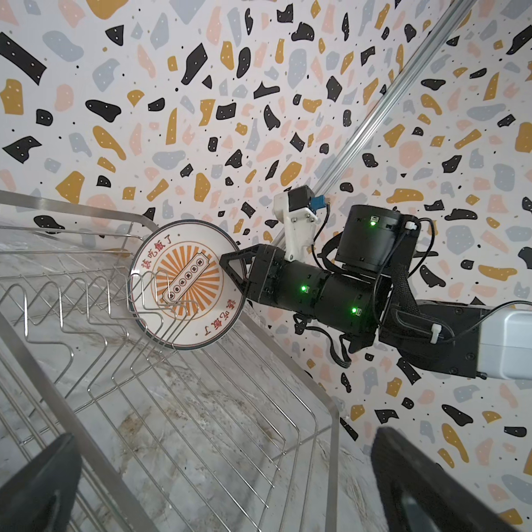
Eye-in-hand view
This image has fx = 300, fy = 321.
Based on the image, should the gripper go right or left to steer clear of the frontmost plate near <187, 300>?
right
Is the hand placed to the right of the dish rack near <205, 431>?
yes
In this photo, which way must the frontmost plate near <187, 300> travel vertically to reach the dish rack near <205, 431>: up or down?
down
